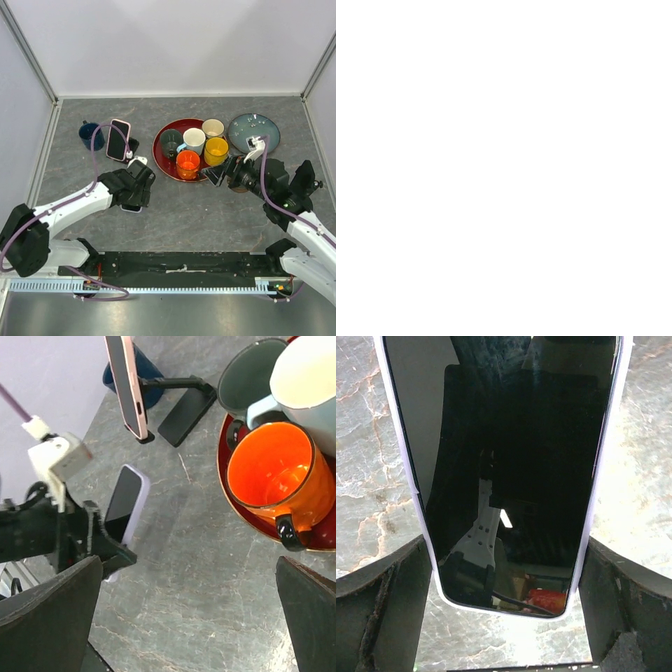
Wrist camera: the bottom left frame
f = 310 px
From the wrist camera view, how far is the phone stand @ (x=186, y=413) from the fingertips? Tell me briefly.
Answer: The distance from the fingertips to the phone stand @ (x=186, y=413) is 41.7 centimeters.
